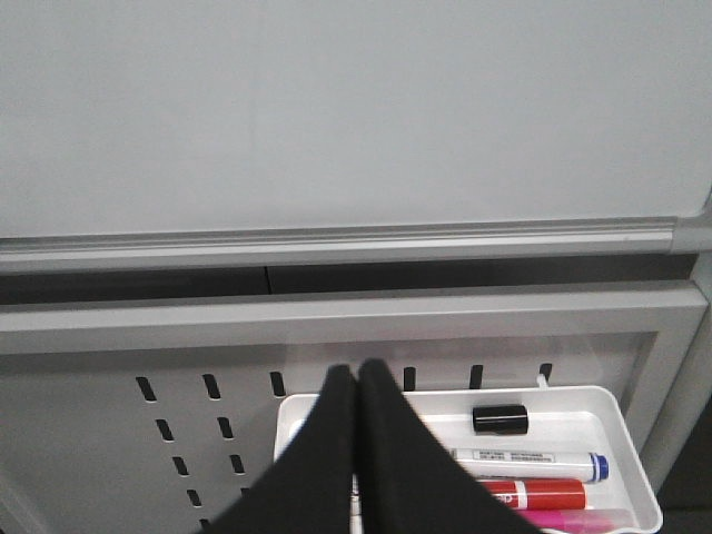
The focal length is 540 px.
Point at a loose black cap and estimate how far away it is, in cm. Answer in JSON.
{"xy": [500, 419], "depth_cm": 31.9}
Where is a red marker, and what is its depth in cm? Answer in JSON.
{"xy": [535, 493], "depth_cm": 28.4}
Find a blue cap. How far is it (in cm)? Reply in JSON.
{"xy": [602, 467], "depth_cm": 29.9}
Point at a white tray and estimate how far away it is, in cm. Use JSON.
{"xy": [621, 429], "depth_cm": 30.8}
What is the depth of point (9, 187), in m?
0.237
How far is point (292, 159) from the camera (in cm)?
22.9
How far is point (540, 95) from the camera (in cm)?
21.4
